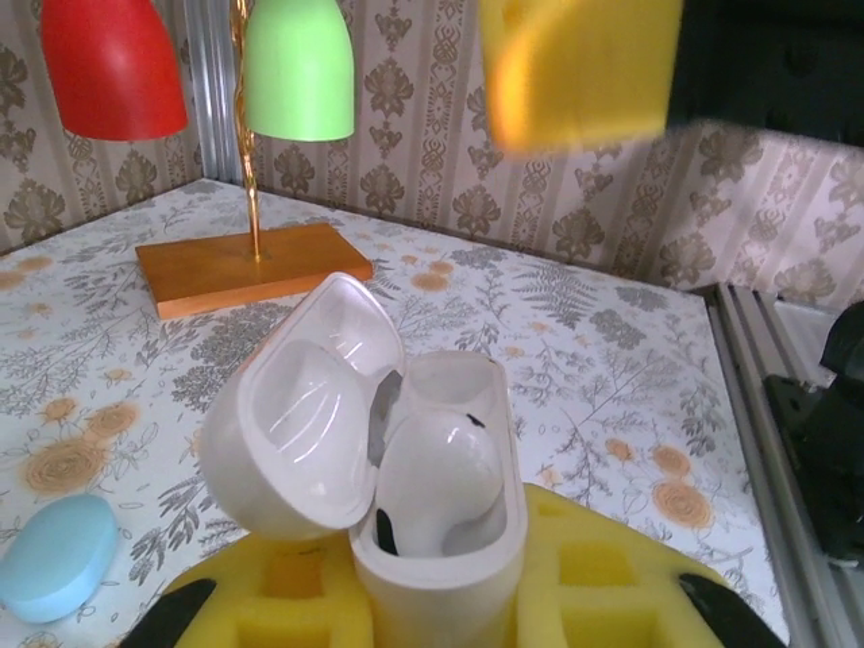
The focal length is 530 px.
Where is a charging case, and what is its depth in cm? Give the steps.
Location: (301, 425)
Endpoints: (259, 347), (519, 576)
Apparent size = √((519 − 259)² + (576 − 347)²) = 346 px
True size ≈ 4.0 cm
Depth = focal length × true size / apparent size = 530 × 4.0 / 346 = 6.1 cm
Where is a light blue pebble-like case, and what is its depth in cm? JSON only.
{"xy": [56, 563], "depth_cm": 24.7}
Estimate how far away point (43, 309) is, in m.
0.455
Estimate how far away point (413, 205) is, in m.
0.754
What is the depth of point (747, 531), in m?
0.344
